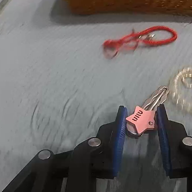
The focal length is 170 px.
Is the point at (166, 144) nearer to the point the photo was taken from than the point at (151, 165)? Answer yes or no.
Yes.

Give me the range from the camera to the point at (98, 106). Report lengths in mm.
Depth: 137 mm.

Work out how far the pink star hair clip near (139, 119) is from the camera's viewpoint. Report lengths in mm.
The depth is 118 mm.

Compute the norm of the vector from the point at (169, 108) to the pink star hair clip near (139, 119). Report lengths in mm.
Straight line: 32 mm.

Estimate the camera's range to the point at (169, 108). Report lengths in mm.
I'd estimate 128 mm.

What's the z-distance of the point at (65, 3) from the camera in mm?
240 mm or so.

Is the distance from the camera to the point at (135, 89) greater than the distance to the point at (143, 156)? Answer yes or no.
Yes.

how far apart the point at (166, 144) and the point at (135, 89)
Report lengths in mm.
Looks like 72 mm.

